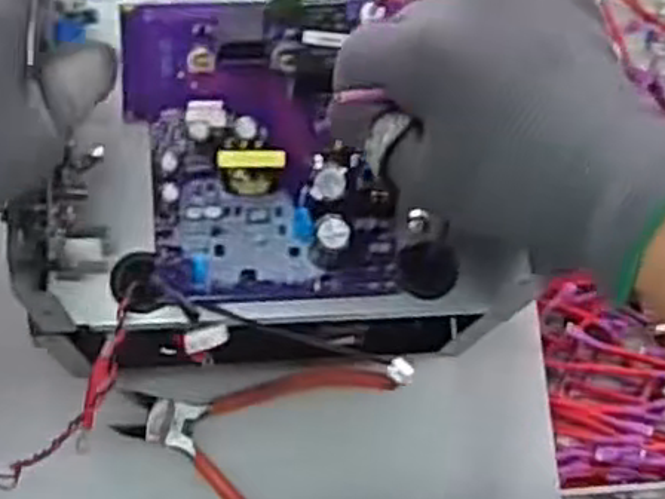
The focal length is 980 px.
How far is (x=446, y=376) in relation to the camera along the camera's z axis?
53.7cm

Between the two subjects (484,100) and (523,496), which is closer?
(484,100)

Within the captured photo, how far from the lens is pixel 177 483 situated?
0.504 m

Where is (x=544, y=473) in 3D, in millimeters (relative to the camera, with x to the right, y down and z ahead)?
(115, 123, 531)

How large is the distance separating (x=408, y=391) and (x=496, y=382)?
0.048m

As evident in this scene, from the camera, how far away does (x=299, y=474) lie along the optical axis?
20.91 inches

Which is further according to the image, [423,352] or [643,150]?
[423,352]

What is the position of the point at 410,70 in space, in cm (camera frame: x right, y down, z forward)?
(2.6, -5.9, 33.7)

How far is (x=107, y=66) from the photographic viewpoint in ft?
1.165

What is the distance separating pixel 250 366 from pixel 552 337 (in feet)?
0.677

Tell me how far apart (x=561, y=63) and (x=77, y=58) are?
0.162 meters

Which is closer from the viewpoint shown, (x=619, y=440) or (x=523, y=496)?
(x=523, y=496)

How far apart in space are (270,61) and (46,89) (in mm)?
119

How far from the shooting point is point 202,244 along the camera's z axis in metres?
0.399

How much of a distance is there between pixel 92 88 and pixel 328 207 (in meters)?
0.100

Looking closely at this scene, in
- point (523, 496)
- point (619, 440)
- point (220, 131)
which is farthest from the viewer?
point (619, 440)

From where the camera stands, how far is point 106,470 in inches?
19.79

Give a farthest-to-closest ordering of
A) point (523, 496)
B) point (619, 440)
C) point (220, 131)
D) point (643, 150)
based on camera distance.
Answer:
1. point (619, 440)
2. point (523, 496)
3. point (220, 131)
4. point (643, 150)

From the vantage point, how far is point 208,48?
0.424 m

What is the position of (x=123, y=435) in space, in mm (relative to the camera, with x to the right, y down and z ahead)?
(-110, 98, 502)

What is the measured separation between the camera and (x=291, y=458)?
1.742 ft

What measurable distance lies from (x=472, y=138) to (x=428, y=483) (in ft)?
0.879

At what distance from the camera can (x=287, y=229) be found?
1.326ft
